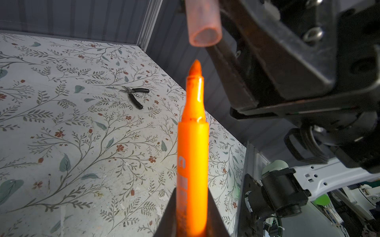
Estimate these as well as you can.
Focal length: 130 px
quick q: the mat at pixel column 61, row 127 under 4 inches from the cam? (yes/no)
no

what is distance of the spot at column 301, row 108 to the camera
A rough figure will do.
approximately 3 inches

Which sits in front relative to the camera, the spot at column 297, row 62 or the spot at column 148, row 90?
the spot at column 297, row 62

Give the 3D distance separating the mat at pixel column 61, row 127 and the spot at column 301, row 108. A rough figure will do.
approximately 14 inches

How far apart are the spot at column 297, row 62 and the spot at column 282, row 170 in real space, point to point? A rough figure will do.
approximately 14 inches

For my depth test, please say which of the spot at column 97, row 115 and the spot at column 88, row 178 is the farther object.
the spot at column 97, row 115

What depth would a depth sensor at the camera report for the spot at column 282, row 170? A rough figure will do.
approximately 13 inches

